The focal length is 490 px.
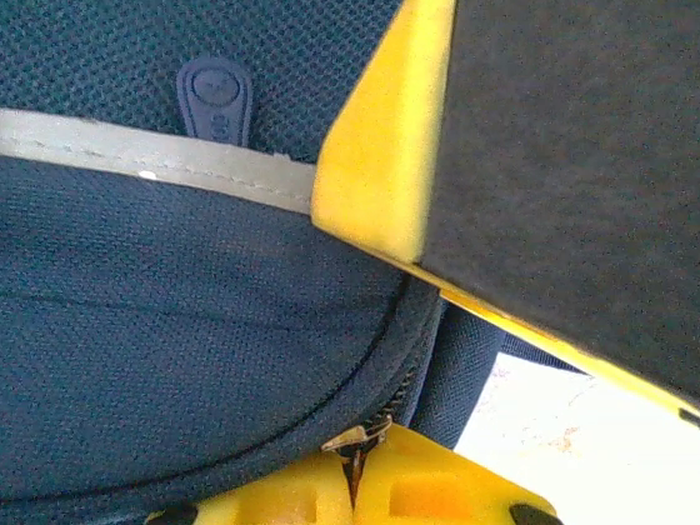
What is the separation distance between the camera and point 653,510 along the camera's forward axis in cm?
22.5

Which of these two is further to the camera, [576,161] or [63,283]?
[63,283]

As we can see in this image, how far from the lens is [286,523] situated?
65mm

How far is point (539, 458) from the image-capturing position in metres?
0.219

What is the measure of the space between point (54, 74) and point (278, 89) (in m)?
0.038

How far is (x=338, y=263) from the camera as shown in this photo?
81 mm

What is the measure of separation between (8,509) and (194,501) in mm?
31

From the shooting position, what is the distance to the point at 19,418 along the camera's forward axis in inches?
2.94

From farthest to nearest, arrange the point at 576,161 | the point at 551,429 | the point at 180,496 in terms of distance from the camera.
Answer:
the point at 551,429, the point at 180,496, the point at 576,161

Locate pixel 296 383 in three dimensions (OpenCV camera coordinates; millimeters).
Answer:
(-9, 20, 79)

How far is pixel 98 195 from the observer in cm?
8.0

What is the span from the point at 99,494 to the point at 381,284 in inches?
2.11

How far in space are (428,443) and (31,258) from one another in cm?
7.2

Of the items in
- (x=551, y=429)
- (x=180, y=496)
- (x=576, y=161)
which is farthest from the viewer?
(x=551, y=429)

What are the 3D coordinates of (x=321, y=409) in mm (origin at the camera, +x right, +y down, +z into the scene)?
(-4, 23, 77)

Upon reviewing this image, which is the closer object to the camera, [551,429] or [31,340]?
[31,340]

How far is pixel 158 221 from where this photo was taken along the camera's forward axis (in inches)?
3.15

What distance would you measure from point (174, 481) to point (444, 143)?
59 millimetres

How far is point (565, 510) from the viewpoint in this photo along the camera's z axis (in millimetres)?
218

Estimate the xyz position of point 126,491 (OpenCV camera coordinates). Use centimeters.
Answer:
(-3.3, 3.4, 7.0)

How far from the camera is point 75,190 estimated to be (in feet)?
0.261

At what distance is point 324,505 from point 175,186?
0.179ft

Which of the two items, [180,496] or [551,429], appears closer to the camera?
[180,496]
